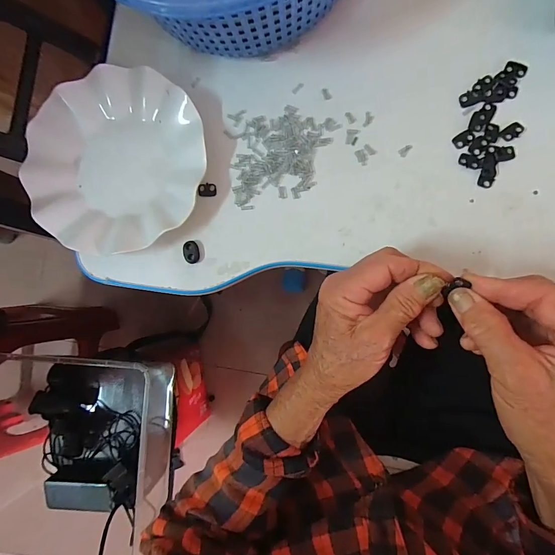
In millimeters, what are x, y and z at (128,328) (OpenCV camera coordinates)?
(-428, 146, 1001)

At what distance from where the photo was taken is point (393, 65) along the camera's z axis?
32.5 cm

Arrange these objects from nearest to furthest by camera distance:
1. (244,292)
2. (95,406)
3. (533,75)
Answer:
(533,75), (95,406), (244,292)

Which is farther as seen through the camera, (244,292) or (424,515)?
(244,292)

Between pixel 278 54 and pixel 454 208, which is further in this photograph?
pixel 278 54

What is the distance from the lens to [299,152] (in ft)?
1.081

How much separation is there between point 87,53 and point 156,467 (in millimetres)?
669

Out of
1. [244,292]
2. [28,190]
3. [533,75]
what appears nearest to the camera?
[533,75]

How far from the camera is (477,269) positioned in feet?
0.981

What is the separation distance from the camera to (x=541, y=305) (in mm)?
202

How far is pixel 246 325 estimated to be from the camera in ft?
3.337

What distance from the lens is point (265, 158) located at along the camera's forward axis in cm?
33.4

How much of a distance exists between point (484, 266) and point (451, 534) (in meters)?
0.245

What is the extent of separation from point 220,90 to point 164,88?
55 mm

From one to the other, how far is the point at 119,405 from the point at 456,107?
70.4 cm

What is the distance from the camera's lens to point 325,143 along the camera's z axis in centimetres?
32.8

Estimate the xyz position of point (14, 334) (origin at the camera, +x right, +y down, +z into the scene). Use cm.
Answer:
(-56.7, 12.3, 75.2)

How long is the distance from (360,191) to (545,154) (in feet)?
0.521

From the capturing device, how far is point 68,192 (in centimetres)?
35.6

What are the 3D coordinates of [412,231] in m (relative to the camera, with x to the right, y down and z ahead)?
(0.120, -0.041, 0.308)

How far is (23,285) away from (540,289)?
1675 millimetres

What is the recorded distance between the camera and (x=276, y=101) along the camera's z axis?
1.115ft

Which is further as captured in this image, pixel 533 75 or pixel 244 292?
pixel 244 292
